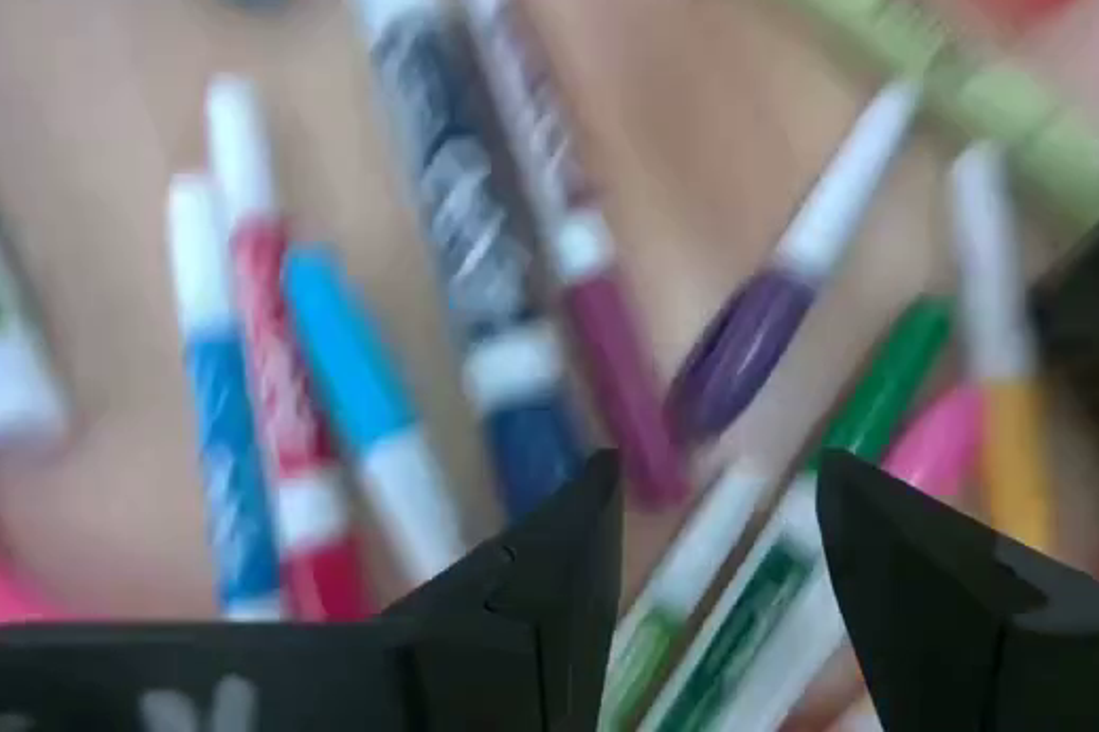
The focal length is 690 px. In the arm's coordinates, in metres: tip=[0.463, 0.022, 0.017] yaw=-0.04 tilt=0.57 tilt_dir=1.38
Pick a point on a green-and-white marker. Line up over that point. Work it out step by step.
Green-and-white marker: at (769, 584)
Where the gripper would land: (698, 478)
Offset right in the image ~ 0.014 m
Offset up in the image ~ -0.019 m
Image right, in the arm's axes = (cos(yaw), sin(yaw)) = (cos(-0.04), sin(-0.04)) = (0.999, -0.040)
Image up, in the arm's axes = (-sin(yaw), cos(yaw)) = (0.040, 0.999)
Move = offset right * image right + offset up * image up = 0.014 * (0.999, -0.040) + (-0.019) * (0.040, 0.999) = (0.013, -0.020) m
New position = tip + move = (0.463, 0.022) + (0.013, -0.020) = (0.476, 0.002) m
Length of the move = sqrt(0.013**2 + (-0.020)**2) = 0.024 m
Lined up before moving (within 0.02 m)? 0.024 >= 0.02, so no
